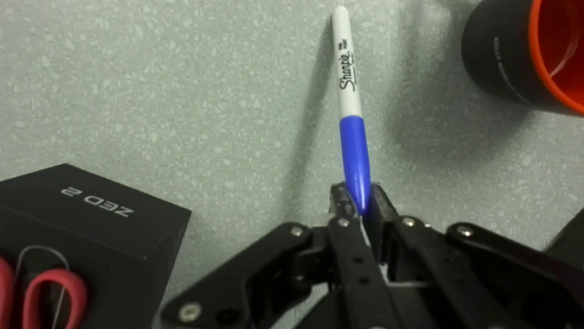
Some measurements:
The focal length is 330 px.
From where the picture was taken, point <154, 296> is about twenty-four centimetres away.
Seen from the camera, the marker at <347, 82> lies at a depth of nineteen centimetres.
Weighing point <367, 50> against point <497, 18> for camera distance, the nearer is point <497, 18>.
Point <502, 154> is at a depth of twenty-four centimetres.
Point <37, 198> sits twenty centimetres from the camera.
